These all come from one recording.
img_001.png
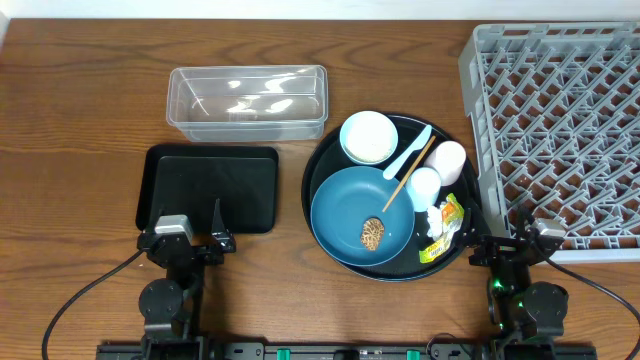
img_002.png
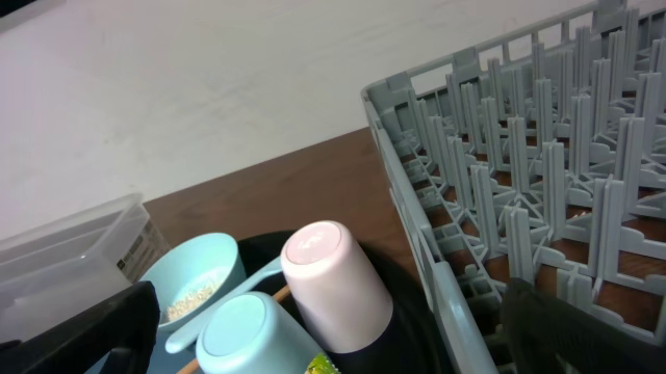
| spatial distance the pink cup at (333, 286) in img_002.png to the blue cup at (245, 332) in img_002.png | 0.066 m |
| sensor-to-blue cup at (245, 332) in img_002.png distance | 0.201 m |
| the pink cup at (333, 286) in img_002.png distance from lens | 0.235 m |
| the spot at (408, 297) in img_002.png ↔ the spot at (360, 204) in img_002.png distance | 0.160 m |
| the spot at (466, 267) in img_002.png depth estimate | 0.263 m |
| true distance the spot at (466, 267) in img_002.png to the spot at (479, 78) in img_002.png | 0.272 m |
